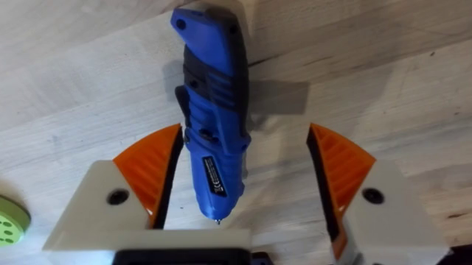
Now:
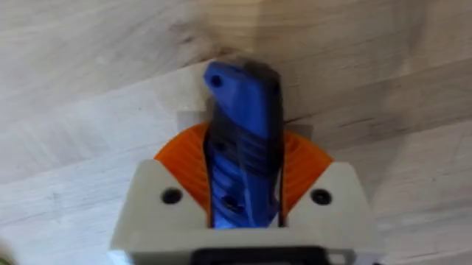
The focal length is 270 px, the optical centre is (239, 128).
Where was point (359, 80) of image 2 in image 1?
[317, 22]
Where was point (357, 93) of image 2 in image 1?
[316, 33]
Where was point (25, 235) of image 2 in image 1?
[31, 177]
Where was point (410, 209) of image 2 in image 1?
[366, 139]
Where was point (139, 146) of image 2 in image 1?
[128, 89]
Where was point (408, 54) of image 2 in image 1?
out of view
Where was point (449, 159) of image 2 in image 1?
[397, 92]
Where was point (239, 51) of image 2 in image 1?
out of view
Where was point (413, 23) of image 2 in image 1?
out of view
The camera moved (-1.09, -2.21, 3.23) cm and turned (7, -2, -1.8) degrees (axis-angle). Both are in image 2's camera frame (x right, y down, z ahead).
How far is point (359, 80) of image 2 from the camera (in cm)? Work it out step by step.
In image 1: (317, 22)
Lens distortion: small
Without the rotation = (317, 22) rotated by (-7, 2, 1.8) degrees = (327, 60)
Disparity in x = 327 - 359 = -32 px
Pixels from centre = 327 - 239 = 88 px
Depth = (focal length · move right - pixels from centre · move ahead) / disparity = (270 · (-1.09) - 88 · 3.23) / (-32) = (-294.3 - 284.24) / (-32) = -578.54 / (-32) = 18.1 cm
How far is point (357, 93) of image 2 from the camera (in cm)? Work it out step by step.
In image 1: (316, 33)
Lens distortion: small
Without the rotation = (316, 33) rotated by (-7, 2, 1.8) degrees = (326, 70)
Disparity in x = 326 - 357 = -31 px
Pixels from centre = 326 - 239 = 87 px
Depth = (focal length · move right - pixels from centre · move ahead) / disparity = (270 · (-1.09) - 87 · 3.23) / (-31) = (-294.3 - 281.01) / (-31) = -575.31 / (-31) = 18.6 cm
